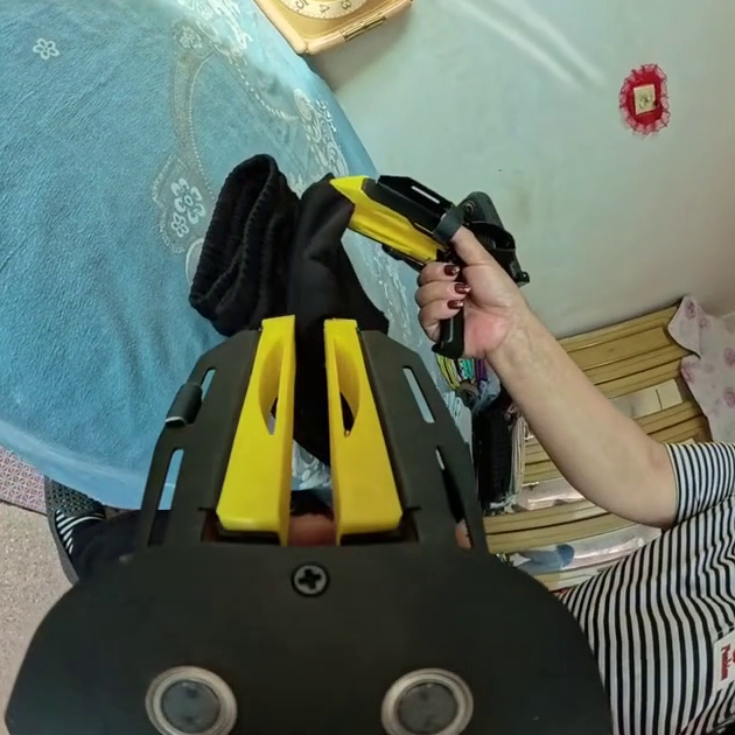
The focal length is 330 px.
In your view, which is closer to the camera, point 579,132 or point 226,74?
point 226,74

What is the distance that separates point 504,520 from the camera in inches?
88.45

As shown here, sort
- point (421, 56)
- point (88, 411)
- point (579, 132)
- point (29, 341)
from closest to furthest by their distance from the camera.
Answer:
point (29, 341), point (88, 411), point (421, 56), point (579, 132)

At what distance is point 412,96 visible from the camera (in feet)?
3.29

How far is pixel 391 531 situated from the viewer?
0.07 m

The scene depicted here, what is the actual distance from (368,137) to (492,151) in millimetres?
565

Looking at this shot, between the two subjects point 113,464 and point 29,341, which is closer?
point 29,341

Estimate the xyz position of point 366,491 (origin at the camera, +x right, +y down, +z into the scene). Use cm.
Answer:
(0.0, 2.8, 7.2)

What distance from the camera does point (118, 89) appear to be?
193 mm

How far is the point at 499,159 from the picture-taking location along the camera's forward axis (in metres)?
1.25

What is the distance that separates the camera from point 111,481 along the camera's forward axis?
21.5 centimetres

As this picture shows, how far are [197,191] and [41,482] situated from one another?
0.81 m

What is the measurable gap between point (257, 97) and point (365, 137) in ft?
2.78

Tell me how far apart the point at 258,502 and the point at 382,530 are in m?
0.03

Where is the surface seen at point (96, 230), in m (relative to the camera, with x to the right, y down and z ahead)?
(-0.210, -0.105, 0.184)

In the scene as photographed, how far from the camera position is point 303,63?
2.450 ft

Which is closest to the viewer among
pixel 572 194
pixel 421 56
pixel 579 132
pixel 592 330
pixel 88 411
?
pixel 88 411

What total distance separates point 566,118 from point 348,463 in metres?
1.69

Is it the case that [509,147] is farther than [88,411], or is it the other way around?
[509,147]

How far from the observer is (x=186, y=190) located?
11.33 inches

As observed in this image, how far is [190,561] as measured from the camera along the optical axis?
1.90 inches

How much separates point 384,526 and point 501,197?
69.39 inches

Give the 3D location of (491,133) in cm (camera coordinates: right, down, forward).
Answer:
(57.3, -96.5, 114.1)
